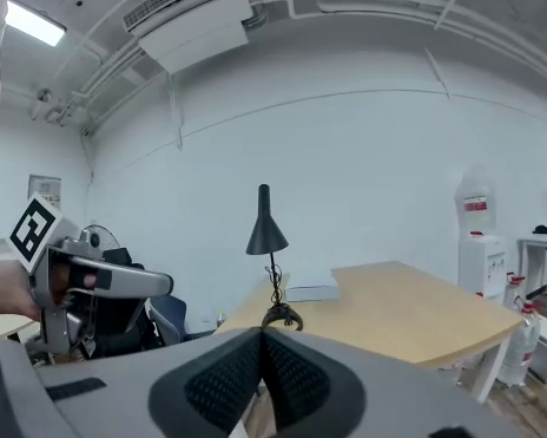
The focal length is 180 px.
Question: Tell me if the lamp @ (265, 233) is farther away than the point at (330, 242). Yes or no?
Answer: no

Question: Checking: how far is the point at (340, 302) from my camera right now?
Answer: around 0.68 m

Question: What's the camera's distance to the point at (129, 344)?
Answer: around 0.75 m

Question: What is the distance between the camera and the point at (337, 214)?
Answer: around 1.29 m

